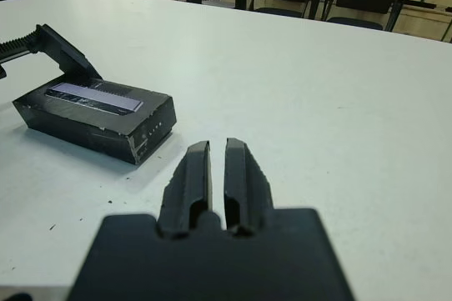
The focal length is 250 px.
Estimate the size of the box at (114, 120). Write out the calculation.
Real span ≈ 12.1 cm
Endpoints: (17, 98), (168, 133)
Span in pixels = √((168 - 17)² + (133 - 98)²) = 155 px
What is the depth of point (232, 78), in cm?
29.2
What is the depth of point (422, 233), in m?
0.141
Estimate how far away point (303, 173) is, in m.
0.174
